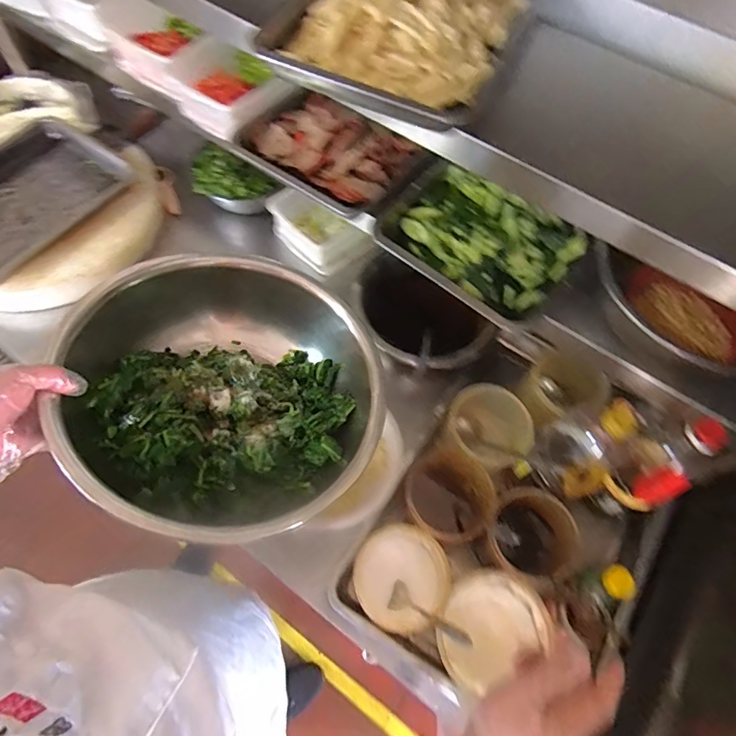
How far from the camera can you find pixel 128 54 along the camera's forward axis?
2.904 feet

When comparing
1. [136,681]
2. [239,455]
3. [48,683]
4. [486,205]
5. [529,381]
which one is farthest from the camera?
[529,381]

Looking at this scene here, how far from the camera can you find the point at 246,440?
24.06 inches

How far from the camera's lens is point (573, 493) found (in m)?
0.67

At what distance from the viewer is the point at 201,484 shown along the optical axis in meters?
0.59

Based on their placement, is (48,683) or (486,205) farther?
(486,205)

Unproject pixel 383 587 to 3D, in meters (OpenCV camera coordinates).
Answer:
(0.023, 0.327, 0.698)

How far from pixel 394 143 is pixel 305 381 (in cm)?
44.5

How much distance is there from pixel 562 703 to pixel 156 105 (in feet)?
4.01

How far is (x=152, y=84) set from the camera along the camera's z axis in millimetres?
868

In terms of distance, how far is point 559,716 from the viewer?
1.379 ft

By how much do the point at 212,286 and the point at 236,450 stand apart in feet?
0.94

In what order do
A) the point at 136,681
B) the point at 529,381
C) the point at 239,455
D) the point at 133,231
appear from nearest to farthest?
the point at 136,681, the point at 239,455, the point at 529,381, the point at 133,231

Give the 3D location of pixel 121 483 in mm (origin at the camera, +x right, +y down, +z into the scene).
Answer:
(-302, 142, 575)

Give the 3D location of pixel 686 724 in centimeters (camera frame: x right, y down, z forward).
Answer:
(43.0, 48.3, 63.4)

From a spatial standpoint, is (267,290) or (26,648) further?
(267,290)

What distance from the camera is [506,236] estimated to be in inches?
27.35

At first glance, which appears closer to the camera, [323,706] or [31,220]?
[31,220]

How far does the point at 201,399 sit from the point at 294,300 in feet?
0.84

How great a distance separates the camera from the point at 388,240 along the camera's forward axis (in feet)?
2.45

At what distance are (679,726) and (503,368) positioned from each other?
62.4 cm

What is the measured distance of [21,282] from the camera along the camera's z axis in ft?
2.81

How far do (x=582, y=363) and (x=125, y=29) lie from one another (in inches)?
43.10
